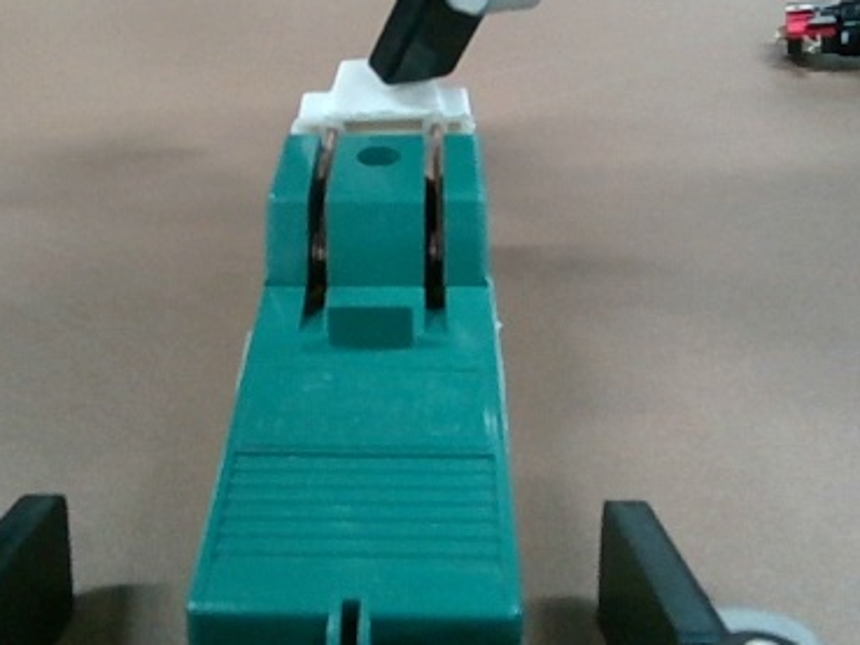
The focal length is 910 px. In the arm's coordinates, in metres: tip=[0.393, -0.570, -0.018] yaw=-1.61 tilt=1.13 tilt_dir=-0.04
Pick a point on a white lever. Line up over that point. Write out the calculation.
White lever: pixel (385, 94)
Where the gripper would land: (335, 553)
Gap right in the image ≈ 0.011 m
Gap up in the image ≈ 0.083 m
Image right, in the arm's axes = (cos(yaw), sin(yaw)) = (cos(-1.61), sin(-1.61)) = (-0.039, -0.999)
Image up, in the arm's axes = (-sin(yaw), cos(yaw)) = (0.999, -0.039)
Move = gap right * image right + gap up * image up = 0.011 * (-0.039, -0.999) + 0.083 * (0.999, -0.039) = (0.082, -0.014) m
Goal = tip + move = (0.393, -0.570) + (0.082, -0.014) = (0.475, -0.584) m
Length of the move = sqrt(0.082^2 + (-0.014)^2) = 0.083 m
Lined up to begin with (within 0.02 m)? 0.083 >= 0.02, so no
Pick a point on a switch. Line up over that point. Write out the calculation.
Switch: pixel (367, 459)
Where the gripper would land: (335, 553)
Gap right in the image ≈ 0.008 m
Gap up in the image ≈ -0.016 m (measured parallel to the ground, though from here the point appears above the landing spot)
Image right, in the arm's axes = (cos(yaw), sin(yaw)) = (cos(-1.61), sin(-1.61)) = (-0.039, -0.999)
Image up, in the arm's axes = (-sin(yaw), cos(yaw)) = (0.999, -0.039)
Move = gap right * image right + gap up * image up = 0.008 * (-0.039, -0.999) + (-0.016) * (0.999, -0.039) = (-0.016, -0.007) m
Goal = tip + move = (0.393, -0.570) + (-0.016, -0.007) = (0.377, -0.577) m
Length of the move = sqrt((-0.016)^2 + (-0.007)^2) = 0.017 m
Lined up to begin with (within 0.02 m)? 0.017 < 0.02, so yes
